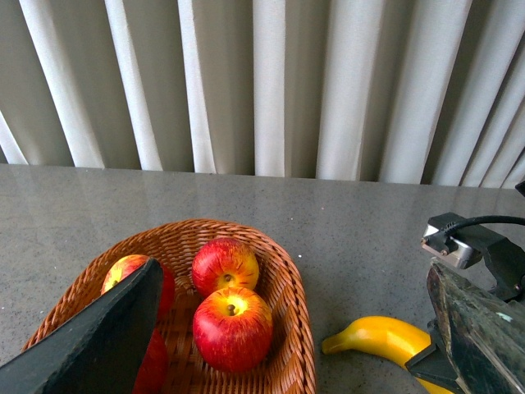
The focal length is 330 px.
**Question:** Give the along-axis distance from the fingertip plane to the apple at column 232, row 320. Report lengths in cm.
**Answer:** Approximately 10.9 cm

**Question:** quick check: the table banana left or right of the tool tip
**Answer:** Right

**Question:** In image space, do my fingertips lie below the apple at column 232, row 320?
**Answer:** No

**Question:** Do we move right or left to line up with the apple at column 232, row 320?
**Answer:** Left

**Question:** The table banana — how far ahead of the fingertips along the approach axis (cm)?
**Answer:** Approximately 13.8 cm

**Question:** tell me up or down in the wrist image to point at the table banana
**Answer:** Down

